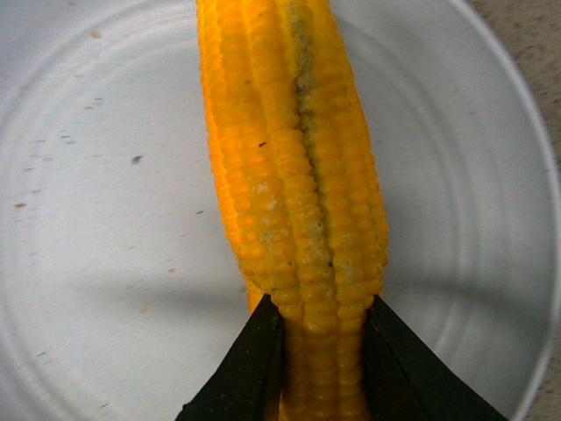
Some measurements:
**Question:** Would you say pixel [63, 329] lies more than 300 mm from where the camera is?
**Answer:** No.

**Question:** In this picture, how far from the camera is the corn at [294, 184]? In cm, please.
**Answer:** 8.2 cm.

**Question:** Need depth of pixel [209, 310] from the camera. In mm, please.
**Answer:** 133 mm.

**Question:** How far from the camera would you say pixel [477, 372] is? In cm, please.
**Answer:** 12.4 cm.

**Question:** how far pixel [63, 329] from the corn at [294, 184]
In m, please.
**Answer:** 0.113 m.

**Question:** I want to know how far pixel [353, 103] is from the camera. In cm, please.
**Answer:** 8.9 cm.

